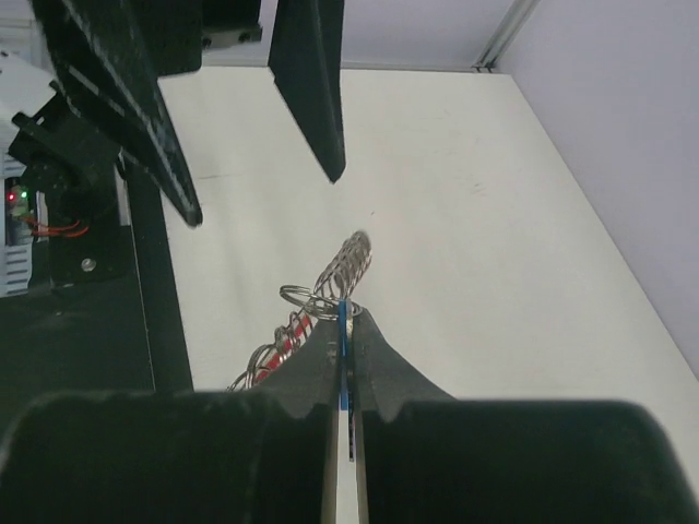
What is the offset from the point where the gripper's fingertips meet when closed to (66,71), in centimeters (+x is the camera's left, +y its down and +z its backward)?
(11.2, -9.5, -1.8)

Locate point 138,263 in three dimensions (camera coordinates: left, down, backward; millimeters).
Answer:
(239, -4, -476)

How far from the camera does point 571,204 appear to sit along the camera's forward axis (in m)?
0.743

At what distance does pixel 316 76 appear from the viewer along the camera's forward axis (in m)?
0.184

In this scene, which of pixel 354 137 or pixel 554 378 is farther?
pixel 354 137

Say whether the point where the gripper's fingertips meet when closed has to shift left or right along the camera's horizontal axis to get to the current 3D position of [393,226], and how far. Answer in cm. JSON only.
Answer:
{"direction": "right", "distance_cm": 6.2}

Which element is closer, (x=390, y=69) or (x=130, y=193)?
(x=130, y=193)

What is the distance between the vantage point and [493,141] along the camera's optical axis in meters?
0.761

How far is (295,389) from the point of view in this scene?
7.9 cm

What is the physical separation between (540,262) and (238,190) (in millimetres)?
460

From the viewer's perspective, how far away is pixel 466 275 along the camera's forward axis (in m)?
0.603

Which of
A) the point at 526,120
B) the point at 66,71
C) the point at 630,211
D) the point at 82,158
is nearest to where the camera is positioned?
the point at 66,71

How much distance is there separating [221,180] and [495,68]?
67.8 cm

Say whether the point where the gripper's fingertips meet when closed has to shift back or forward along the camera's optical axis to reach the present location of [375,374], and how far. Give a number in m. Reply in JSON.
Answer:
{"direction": "back", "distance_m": 0.063}

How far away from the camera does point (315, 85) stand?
0.613ft

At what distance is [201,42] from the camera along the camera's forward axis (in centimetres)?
19.1

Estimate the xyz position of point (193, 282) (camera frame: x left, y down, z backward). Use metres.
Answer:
(0.179, 0.017, -0.484)

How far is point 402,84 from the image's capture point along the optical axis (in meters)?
0.762

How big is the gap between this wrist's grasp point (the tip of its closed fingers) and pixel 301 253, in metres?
0.398

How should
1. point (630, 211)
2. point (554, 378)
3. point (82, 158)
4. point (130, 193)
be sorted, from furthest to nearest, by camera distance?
point (630, 211), point (554, 378), point (130, 193), point (82, 158)

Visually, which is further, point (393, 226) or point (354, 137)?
point (354, 137)

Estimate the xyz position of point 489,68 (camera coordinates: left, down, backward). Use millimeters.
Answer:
(-301, -432, -917)

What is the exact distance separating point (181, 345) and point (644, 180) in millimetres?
714

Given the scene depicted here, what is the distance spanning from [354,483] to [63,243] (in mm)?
397

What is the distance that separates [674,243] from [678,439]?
11.11 inches

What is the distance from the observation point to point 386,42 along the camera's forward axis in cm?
79.7

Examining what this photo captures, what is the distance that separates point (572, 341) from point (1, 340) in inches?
26.76
